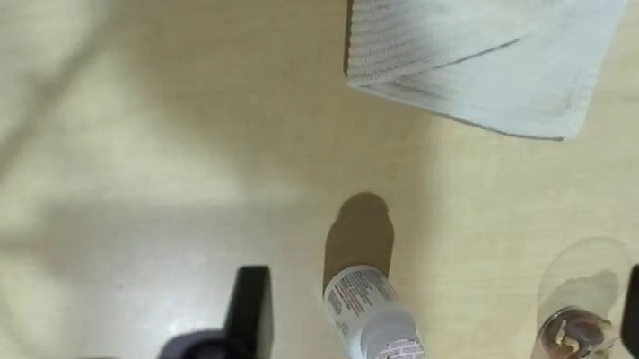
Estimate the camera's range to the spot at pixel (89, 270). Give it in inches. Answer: 16.6 inches
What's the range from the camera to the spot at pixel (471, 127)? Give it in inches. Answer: 18.2 inches
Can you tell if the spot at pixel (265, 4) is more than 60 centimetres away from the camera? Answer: No
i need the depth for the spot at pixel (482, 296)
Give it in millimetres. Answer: 523 millimetres
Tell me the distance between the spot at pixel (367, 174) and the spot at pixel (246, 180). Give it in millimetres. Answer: 84 millimetres
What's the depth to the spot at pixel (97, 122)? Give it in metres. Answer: 0.393 metres
